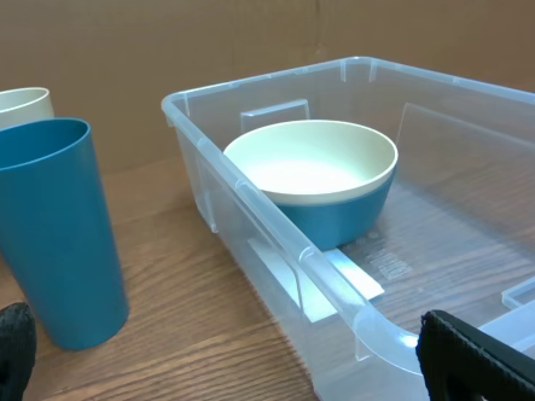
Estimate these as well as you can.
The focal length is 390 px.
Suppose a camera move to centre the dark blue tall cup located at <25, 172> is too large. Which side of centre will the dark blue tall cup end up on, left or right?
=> right
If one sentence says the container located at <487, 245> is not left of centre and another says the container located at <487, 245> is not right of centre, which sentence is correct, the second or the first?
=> the first
